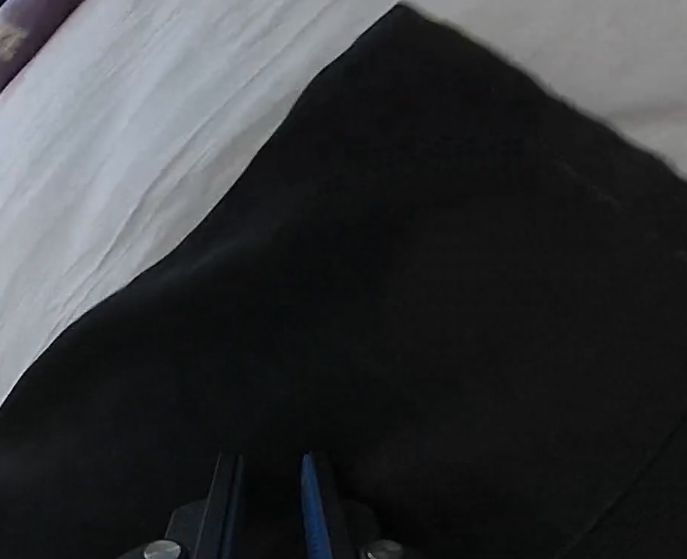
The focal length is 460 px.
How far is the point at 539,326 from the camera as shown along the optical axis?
11.1 cm

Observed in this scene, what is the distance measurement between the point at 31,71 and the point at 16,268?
0.56 metres

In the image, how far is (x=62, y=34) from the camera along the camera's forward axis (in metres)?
0.64

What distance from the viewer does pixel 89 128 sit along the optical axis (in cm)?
34.9

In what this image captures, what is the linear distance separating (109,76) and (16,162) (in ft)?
0.47

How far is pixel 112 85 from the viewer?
37.5 cm

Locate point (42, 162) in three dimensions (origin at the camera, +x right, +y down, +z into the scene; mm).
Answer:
(-278, -122, 365)

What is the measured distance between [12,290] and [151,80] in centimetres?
20.3

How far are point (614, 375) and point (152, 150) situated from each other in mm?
280

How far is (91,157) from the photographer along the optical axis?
1.041ft

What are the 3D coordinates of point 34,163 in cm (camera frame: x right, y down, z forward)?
(-29.4, -12.5, 37.4)

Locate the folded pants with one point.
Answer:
[461, 274]

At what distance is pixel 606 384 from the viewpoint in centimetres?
9.6

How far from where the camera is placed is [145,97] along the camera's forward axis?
32.6 cm

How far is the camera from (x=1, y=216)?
0.36 m
